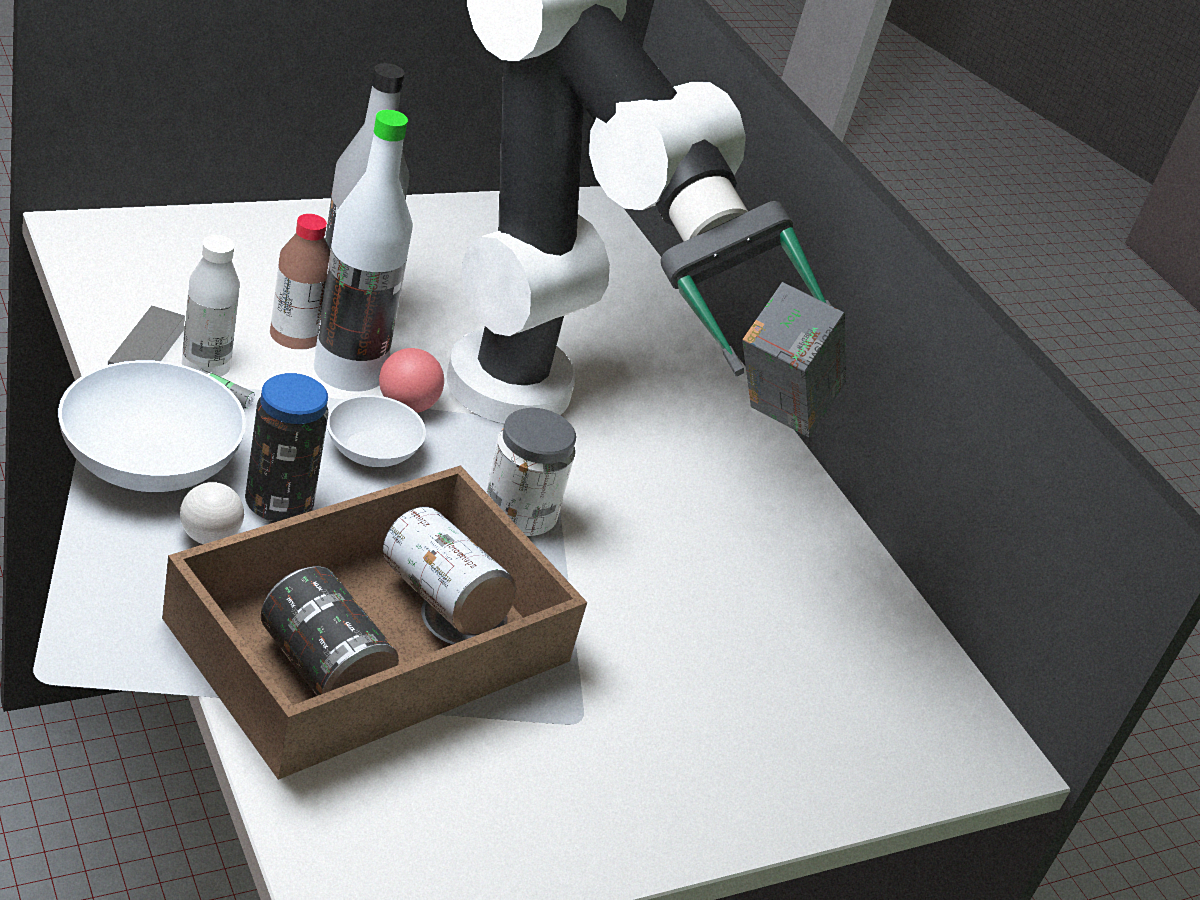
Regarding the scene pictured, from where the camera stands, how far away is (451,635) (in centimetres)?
157.4

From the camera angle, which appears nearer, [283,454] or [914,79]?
[283,454]

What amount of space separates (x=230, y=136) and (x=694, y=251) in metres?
0.65

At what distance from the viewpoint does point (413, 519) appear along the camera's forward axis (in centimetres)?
157.7

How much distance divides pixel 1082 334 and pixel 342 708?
282.2cm

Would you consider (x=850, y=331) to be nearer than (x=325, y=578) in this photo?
No

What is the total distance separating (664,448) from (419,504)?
33.6cm

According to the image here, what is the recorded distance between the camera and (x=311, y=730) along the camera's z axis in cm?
140.1

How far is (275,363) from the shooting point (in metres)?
1.83

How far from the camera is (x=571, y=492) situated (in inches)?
69.98

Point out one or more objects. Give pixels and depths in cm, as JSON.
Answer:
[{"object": "can", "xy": [449, 571], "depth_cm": 152.6}, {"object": "ball", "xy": [412, 378], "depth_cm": 177.3}]

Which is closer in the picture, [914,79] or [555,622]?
[555,622]

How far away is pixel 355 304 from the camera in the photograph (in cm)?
175.8

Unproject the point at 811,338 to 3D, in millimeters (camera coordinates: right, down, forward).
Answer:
(181, -96, 1513)

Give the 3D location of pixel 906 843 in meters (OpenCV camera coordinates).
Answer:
(0.267, 0.343, 1.537)

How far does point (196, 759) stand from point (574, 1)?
1293mm

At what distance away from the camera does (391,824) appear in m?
1.41

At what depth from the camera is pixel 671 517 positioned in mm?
1782
